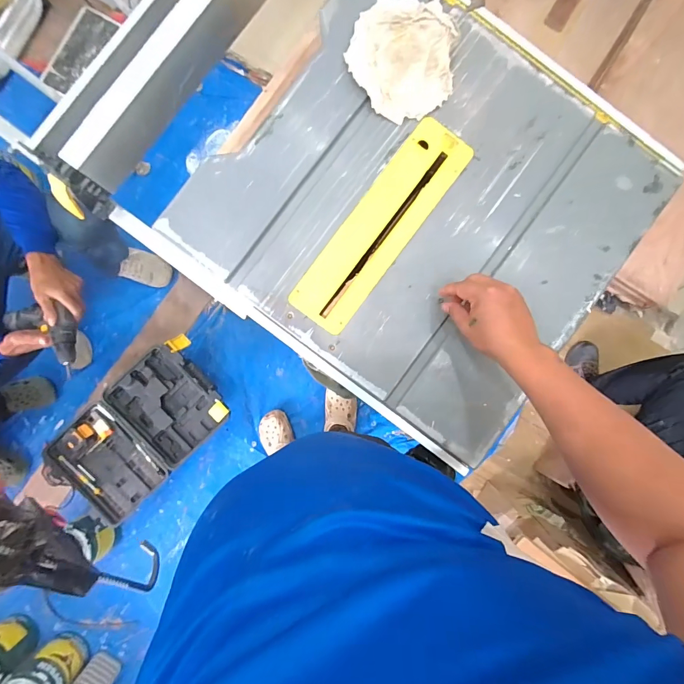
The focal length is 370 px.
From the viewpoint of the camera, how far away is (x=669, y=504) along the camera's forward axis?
11.76 inches

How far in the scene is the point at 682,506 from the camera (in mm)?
292

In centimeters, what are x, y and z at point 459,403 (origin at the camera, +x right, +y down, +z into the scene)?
(17.6, 9.3, 55.3)

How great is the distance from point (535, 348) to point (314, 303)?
0.998ft

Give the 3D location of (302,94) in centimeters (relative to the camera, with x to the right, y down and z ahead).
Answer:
(-6.0, -37.2, 56.1)

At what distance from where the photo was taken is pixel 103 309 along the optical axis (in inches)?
53.33

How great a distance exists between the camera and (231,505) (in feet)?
1.12

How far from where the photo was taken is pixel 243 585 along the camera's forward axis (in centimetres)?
24.6

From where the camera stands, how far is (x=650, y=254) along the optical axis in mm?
1239

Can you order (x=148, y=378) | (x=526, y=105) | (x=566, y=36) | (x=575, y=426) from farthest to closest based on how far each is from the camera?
(x=566, y=36)
(x=148, y=378)
(x=526, y=105)
(x=575, y=426)

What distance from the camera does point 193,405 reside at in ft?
3.98

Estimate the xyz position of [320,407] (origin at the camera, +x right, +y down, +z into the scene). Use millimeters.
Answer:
(-82, 245, 1383)

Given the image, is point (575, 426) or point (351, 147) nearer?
point (575, 426)

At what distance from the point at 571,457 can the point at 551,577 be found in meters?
0.18

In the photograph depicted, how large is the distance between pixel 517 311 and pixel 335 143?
363mm

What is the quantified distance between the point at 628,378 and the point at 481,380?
0.90 metres

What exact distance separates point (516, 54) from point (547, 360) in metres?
0.49

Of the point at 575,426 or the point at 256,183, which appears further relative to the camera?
the point at 256,183

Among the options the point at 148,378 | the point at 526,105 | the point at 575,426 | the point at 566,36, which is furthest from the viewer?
the point at 566,36

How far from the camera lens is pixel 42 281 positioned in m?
0.85

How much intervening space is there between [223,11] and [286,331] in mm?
456

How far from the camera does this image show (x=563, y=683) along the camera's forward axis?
13.9cm

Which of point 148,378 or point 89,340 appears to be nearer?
point 148,378
